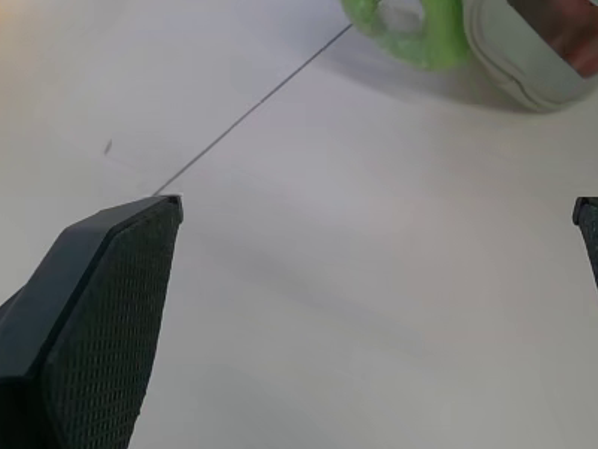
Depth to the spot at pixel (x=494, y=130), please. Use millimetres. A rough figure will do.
311
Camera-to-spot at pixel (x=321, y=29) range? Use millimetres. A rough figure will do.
365
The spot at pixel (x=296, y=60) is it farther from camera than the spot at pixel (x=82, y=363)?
Yes
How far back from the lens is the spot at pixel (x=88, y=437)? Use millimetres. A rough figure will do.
70
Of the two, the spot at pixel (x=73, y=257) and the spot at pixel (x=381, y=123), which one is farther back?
spot at pixel (x=381, y=123)
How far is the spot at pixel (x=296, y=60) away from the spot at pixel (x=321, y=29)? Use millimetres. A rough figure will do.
31
